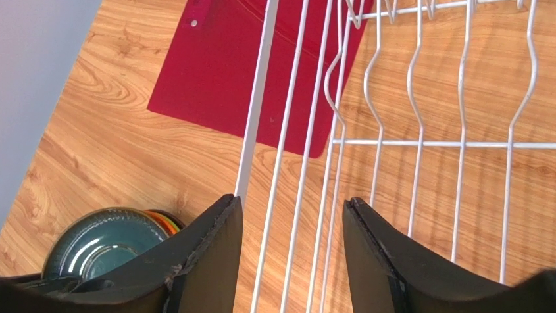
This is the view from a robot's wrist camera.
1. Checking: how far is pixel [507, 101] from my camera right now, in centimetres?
Roughly 30.1 centimetres.
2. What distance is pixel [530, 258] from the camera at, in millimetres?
Maybe 270 millimetres.
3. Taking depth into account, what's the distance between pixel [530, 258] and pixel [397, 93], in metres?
They're about 0.158 metres apart.
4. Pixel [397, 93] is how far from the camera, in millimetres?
I'd estimate 349 millimetres.
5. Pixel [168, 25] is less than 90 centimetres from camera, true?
Yes
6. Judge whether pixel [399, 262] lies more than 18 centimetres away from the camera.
No
